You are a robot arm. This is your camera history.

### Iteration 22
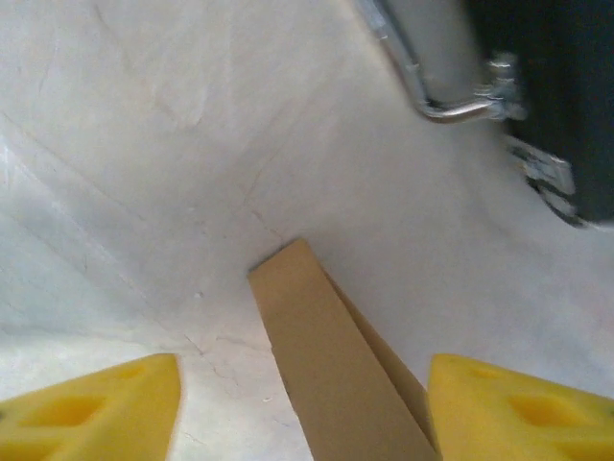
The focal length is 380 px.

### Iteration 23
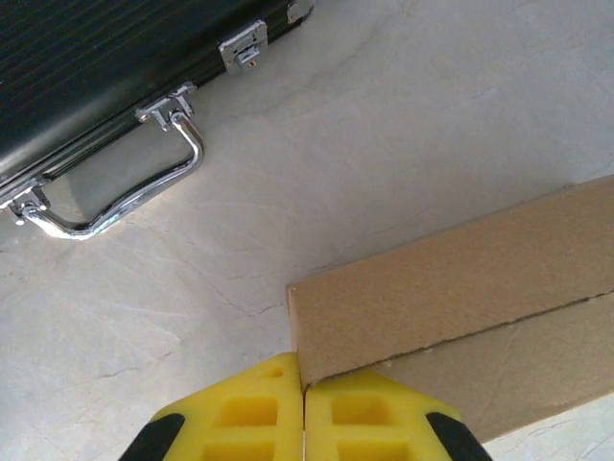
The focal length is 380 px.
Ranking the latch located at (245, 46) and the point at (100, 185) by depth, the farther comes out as the point at (100, 185).
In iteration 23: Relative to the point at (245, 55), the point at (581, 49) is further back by 47 millimetres.
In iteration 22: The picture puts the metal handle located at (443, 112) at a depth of 189 millimetres.
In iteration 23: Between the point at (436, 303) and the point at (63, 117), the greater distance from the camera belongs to the point at (63, 117).
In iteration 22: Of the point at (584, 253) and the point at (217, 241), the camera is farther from the point at (584, 253).
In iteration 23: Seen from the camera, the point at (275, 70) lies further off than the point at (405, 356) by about 156 millimetres.
